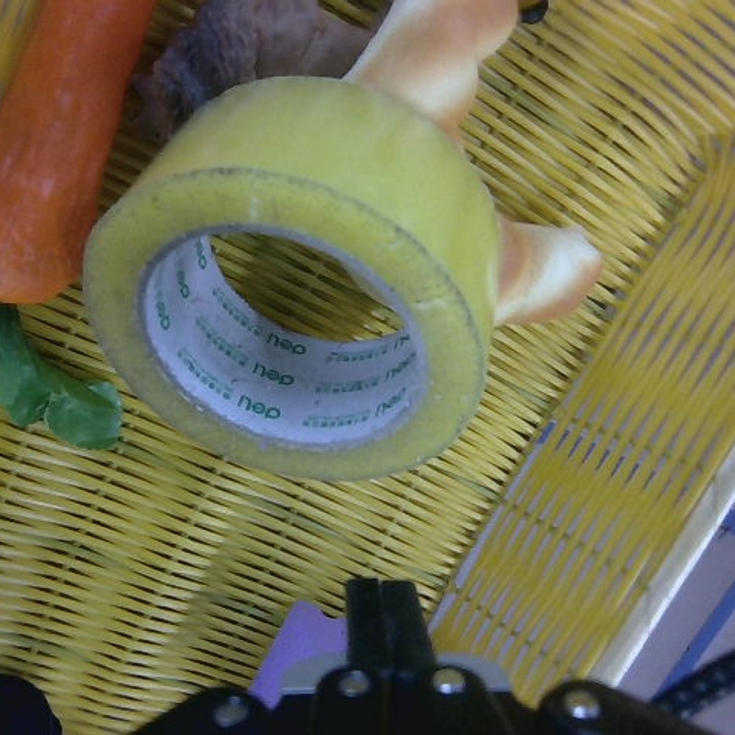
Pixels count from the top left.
Query: What's the actual width across the yellow tape roll in cm?
Result: approx. 10.5 centimetres
